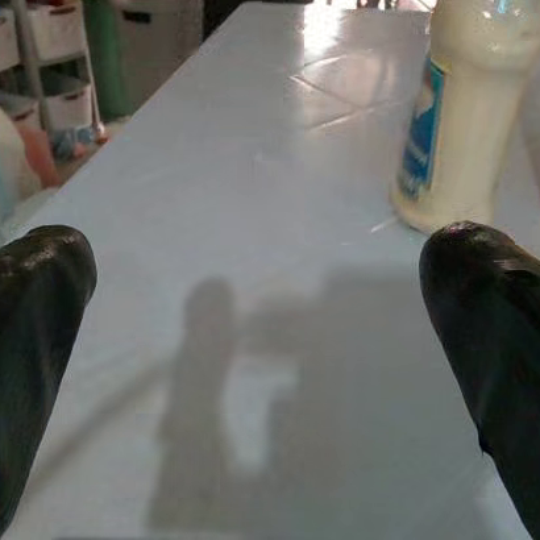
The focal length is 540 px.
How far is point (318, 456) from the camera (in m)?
0.169
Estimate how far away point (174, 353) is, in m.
0.205
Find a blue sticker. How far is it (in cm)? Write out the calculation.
Location: (418, 161)
Opposite edges: (410, 196), (440, 69)
Apparent size = √((440 − 410)² + (196 − 69)²) = 130 px
True size ≈ 6.3 cm
Distance from the camera = focal length × true size / apparent size = 540 × 6.3 / 130 = 26.2 cm
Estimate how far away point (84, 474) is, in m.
0.165
